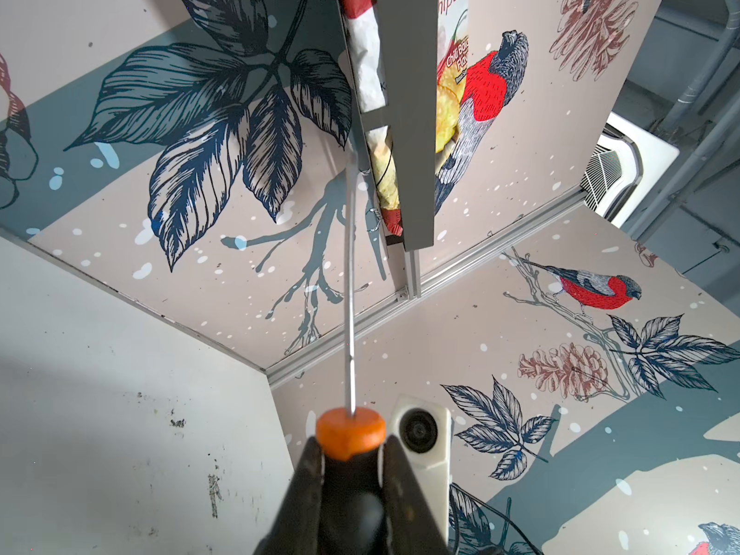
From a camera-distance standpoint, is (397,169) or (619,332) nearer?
(397,169)

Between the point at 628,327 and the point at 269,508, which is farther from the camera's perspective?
the point at 628,327

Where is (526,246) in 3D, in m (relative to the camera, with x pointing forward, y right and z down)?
(0.845, 0.407, -0.077)

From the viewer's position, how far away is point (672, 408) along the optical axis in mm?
633

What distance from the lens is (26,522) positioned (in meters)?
0.194

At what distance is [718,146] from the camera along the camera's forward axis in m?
1.673

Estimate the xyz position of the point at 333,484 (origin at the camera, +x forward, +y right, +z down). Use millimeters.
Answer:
(73, -9, 45)

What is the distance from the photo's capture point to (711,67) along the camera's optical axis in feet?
4.991

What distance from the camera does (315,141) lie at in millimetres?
412

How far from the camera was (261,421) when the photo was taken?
1.943ft

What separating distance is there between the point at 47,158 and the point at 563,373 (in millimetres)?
876

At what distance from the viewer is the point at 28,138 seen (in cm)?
25.7

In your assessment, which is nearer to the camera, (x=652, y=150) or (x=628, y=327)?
(x=628, y=327)

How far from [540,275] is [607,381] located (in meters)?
0.248

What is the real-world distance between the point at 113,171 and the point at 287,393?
1.996 feet

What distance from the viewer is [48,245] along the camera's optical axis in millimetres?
320

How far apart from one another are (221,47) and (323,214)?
0.846ft

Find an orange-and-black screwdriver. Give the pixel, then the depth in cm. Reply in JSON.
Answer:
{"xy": [351, 430], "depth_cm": 8.0}
